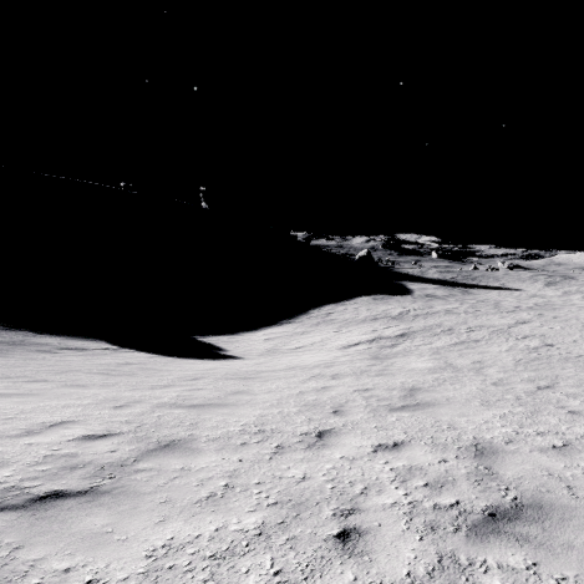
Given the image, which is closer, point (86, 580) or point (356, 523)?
point (86, 580)

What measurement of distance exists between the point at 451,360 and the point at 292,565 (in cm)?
1249

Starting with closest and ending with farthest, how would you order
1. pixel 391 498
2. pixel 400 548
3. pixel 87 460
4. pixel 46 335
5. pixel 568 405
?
pixel 400 548 < pixel 391 498 < pixel 87 460 < pixel 568 405 < pixel 46 335

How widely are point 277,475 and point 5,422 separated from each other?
4.70 metres

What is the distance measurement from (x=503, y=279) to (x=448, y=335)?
48659 millimetres

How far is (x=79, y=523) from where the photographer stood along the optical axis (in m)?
3.34

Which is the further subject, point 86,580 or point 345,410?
point 345,410

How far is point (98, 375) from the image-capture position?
12.1 meters

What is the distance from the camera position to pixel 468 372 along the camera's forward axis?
37.1 feet

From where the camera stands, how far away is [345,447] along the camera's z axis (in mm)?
5216

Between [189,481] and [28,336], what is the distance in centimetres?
2056

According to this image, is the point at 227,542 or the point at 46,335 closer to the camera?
the point at 227,542

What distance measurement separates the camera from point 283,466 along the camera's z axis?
4.60 m

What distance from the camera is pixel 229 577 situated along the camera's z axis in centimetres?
260

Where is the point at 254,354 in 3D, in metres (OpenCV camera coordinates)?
(-1.86, 3.23, 20.06)

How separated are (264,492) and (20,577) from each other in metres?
2.00

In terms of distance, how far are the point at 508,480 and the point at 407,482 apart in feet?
3.51

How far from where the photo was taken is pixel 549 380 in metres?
9.65

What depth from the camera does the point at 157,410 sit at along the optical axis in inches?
292

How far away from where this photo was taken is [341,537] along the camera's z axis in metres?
3.05

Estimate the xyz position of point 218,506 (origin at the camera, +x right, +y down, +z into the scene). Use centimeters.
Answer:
(-68, 201, 364)

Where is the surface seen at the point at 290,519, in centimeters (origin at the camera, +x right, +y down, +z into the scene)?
(-1, 198, 334)

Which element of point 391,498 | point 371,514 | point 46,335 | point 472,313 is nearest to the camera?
point 371,514
